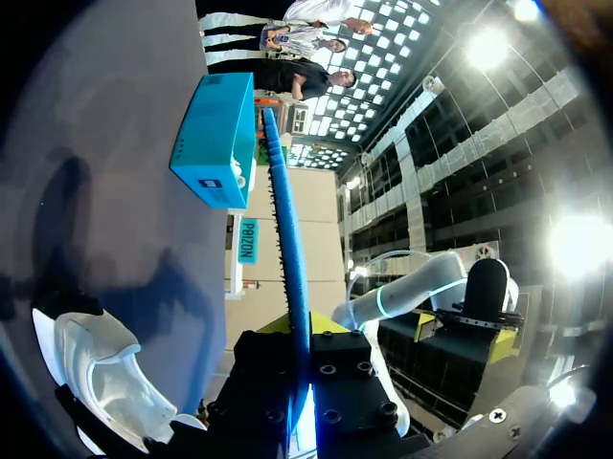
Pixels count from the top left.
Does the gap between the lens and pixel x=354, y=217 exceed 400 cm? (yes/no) Yes.
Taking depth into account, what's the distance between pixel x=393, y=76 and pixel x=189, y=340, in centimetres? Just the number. 753
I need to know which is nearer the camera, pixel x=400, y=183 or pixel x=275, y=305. pixel x=275, y=305
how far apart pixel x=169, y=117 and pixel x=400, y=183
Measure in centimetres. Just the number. 680
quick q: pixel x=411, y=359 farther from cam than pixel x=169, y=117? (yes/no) Yes.
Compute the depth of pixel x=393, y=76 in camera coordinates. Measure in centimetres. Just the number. 461
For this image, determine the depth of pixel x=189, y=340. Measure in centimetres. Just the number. 44
